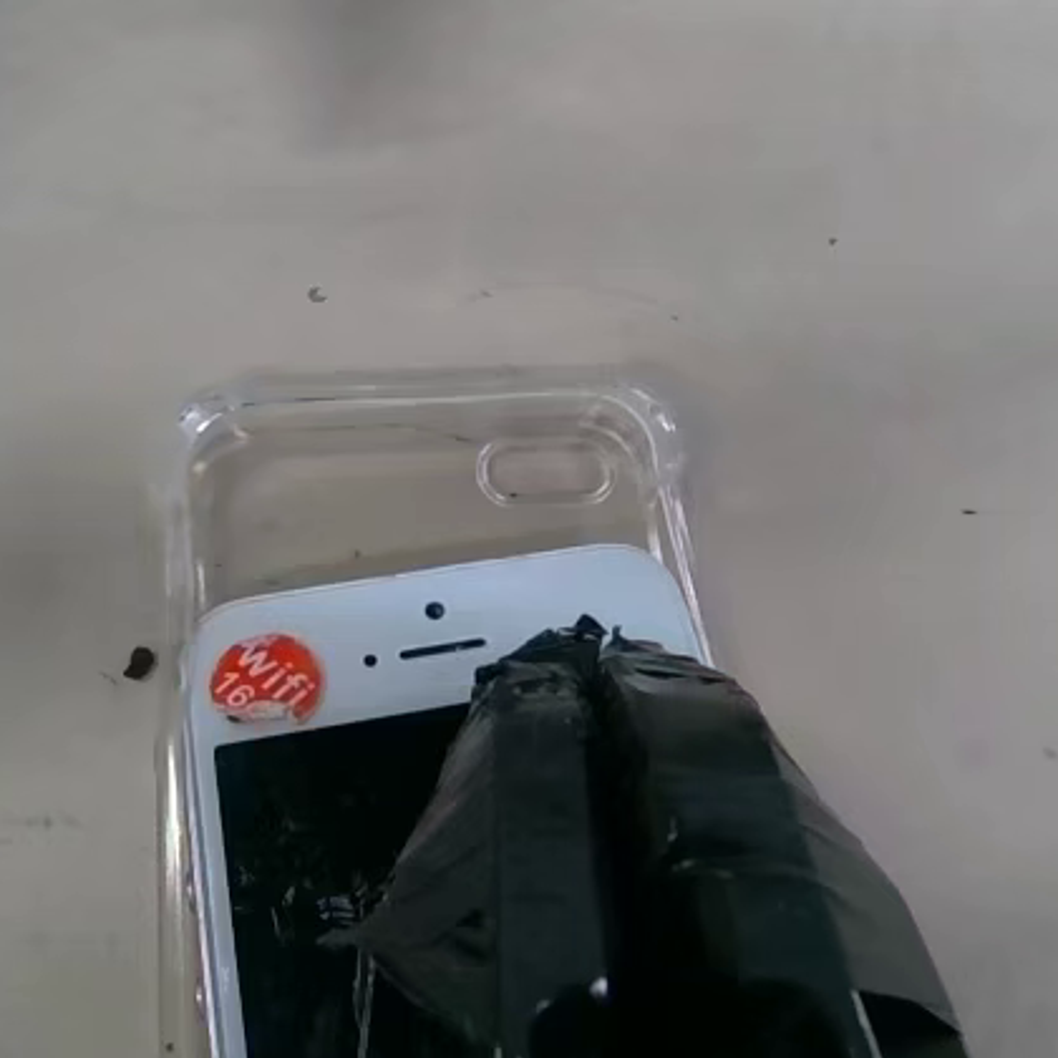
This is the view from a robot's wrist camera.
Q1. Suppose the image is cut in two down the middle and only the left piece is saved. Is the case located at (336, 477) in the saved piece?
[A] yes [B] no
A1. [A]

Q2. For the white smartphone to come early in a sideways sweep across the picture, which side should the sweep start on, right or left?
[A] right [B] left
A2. [B]

